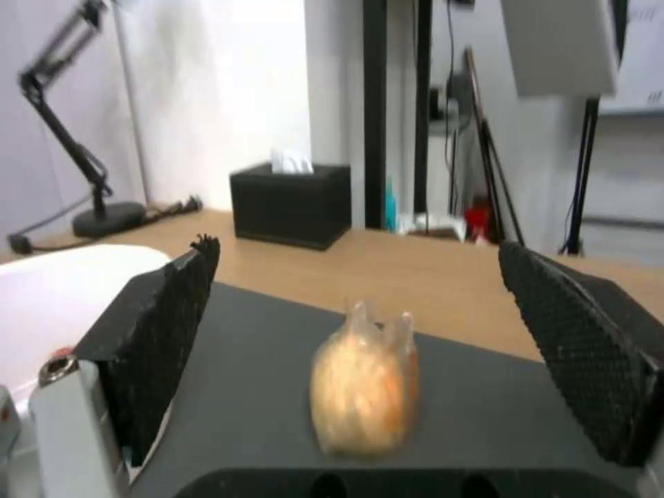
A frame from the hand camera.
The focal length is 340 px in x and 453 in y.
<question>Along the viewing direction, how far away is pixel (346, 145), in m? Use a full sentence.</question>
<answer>In this image, the depth of pixel (346, 145) is roughly 0.854 m.</answer>
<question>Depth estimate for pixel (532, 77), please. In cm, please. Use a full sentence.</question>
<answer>The distance between the lens and pixel (532, 77) is 153.6 cm.</answer>
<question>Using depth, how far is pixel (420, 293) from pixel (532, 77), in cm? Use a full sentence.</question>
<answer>distance from pixel (420, 293) to pixel (532, 77) is roughly 148.3 cm</answer>
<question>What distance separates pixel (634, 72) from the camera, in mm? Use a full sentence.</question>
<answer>Pixel (634, 72) lies at roughly 1955 mm from the camera.</answer>
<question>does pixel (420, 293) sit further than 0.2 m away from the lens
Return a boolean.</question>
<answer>true</answer>
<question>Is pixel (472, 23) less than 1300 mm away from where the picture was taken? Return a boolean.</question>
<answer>false</answer>
